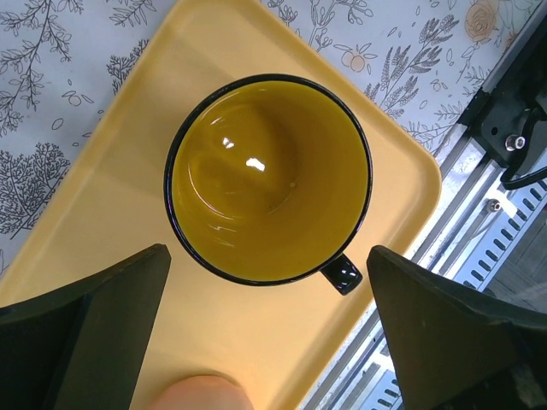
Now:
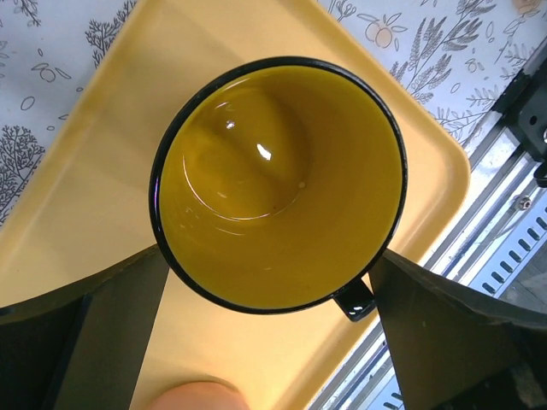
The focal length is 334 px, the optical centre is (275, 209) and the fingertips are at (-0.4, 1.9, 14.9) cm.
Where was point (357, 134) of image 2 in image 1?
[331, 141]
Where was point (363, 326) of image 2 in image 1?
[352, 322]
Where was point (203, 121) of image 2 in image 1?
[203, 135]
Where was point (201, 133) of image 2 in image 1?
[201, 145]
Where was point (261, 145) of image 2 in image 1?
[253, 155]
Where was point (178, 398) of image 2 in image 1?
[184, 391]
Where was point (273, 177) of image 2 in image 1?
[266, 182]
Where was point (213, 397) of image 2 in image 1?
[217, 390]
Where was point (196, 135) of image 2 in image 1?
[197, 147]
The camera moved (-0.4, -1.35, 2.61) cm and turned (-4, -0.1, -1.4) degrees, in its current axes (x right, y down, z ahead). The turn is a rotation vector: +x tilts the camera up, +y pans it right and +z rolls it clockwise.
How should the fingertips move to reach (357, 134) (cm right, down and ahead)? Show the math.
In image 1: (331, 141)
Lens distortion: small
Without the rotation = (331, 141) rotated by (4, 0.1, 1.4) degrees = (335, 118)
Shift in x = 335 - 357 = -22 px
Pixels from centre = 335 - 275 = 60 px
Depth = (focal length * move right - pixels from centre * move ahead) / shift = (334 * (-0.4) - 60 * 2.61) / (-22) = (-133.6 - 156.6) / (-22) = -290.2 / (-22) = 13.2 cm
Right of the camera = (x - centre x) * depth / focal length = (357 - 275) * 13.2 / 334 = 3.2 cm
Down from the camera = (y - centre y) * depth / focal length = (134 - 209) * 13.2 / 334 = -3.0 cm
From the fingertips = (right, down, depth) - fingertips = (3.2, -3.0, 13.2) - (-0.4, 1.9, 14.9) = (3.6, -4.9, -1.7) cm
Between the fingers? no
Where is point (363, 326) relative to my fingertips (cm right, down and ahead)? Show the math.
In image 1: (352, 322)
Lens distortion: small
Without the rotation = (352, 322) rotated by (4, 0.1, 1.4) degrees = (349, 298)
Shift in y = 298 - 326 = -28 px
Pixels from centre = 298 - 209 = 89 px
Depth = (focal length * move down - pixels from centre * move ahead) / shift = (334 * (-1.35) - 89 * 2.61) / (-28) = (-450.9 - 232.29) / (-28) = -683.19 / (-28) = 24.4 cm
Right of the camera = (x - centre x) * depth / focal length = (363 - 275) * 24.4 / 334 = 6.4 cm
Down from the camera = (y - centre y) * depth / focal length = (326 - 209) * 24.4 / 334 = 8.5 cm
From the fingertips = (right, down, depth) - fingertips = (6.4, 8.5, 24.4) - (-0.4, 1.9, 14.9) = (6.8, 6.6, 9.5) cm
Between the fingers? no
